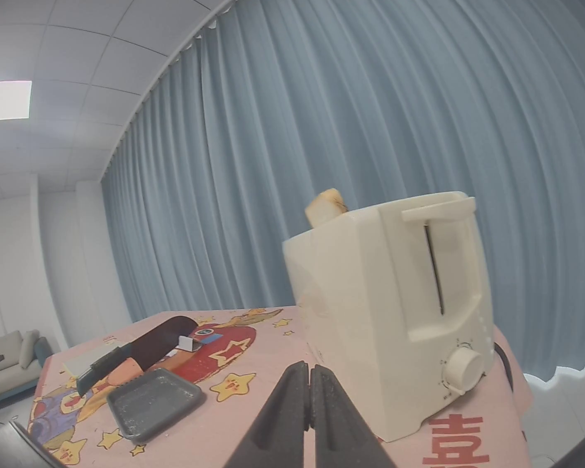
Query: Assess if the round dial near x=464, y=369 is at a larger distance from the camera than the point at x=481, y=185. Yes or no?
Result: No
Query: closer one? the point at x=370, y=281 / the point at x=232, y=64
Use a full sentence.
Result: Between the point at x=370, y=281 and the point at x=232, y=64, the one that comes first in depth is the point at x=370, y=281.
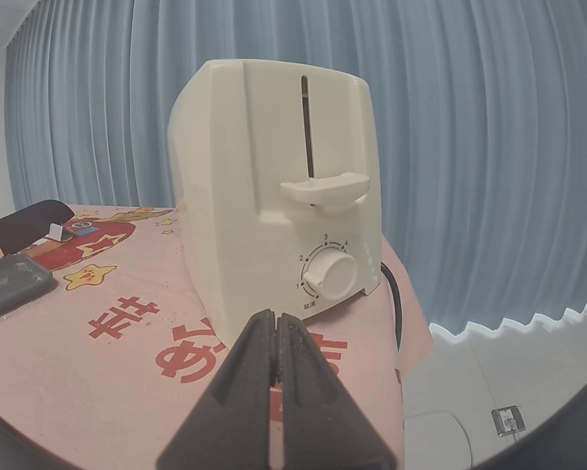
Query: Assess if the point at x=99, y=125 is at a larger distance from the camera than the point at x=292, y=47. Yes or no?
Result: Yes
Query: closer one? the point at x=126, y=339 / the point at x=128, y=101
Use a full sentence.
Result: Between the point at x=126, y=339 and the point at x=128, y=101, the one that comes first in depth is the point at x=126, y=339.
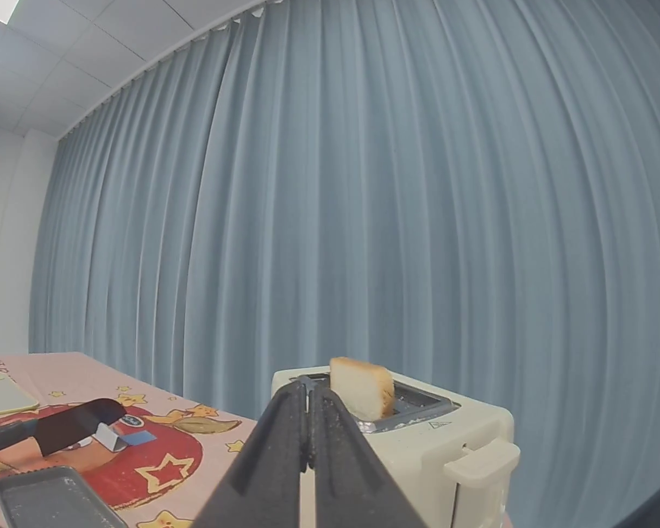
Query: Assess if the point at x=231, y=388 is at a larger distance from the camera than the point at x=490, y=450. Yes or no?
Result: Yes
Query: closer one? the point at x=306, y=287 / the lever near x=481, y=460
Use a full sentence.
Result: Between the point at x=306, y=287 and the lever near x=481, y=460, the one that comes first in depth is the lever near x=481, y=460.
